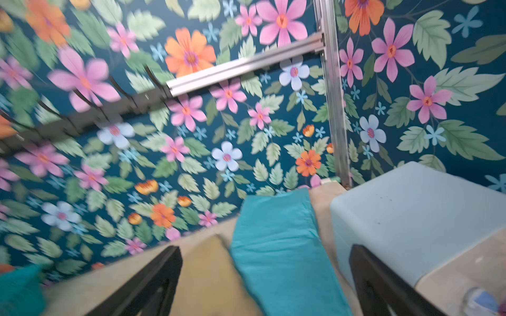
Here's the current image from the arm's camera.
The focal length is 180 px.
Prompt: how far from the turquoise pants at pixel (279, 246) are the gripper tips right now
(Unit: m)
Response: 0.311 meters

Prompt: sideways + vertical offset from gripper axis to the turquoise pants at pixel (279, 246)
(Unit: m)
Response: 0.044 meters right, 0.240 meters down

